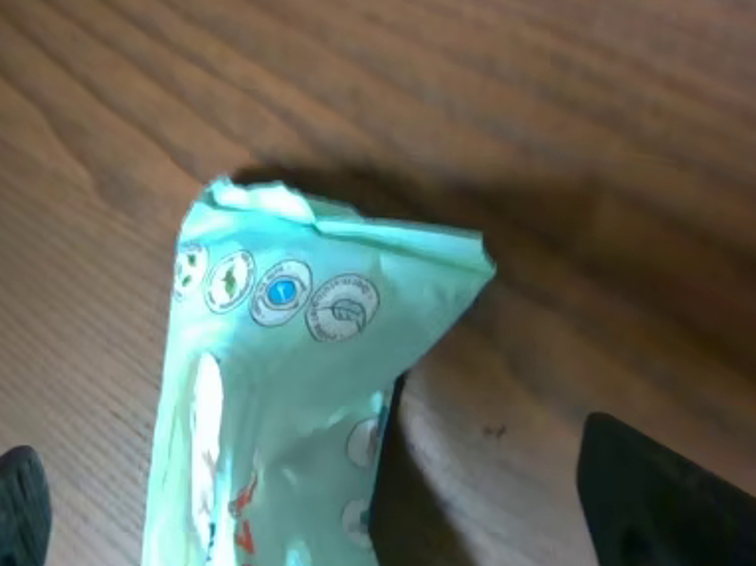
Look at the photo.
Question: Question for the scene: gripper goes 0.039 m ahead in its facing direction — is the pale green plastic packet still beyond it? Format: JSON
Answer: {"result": false}

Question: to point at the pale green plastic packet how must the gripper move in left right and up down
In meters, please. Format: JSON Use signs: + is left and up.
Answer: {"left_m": -0.005, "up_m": 0.018}

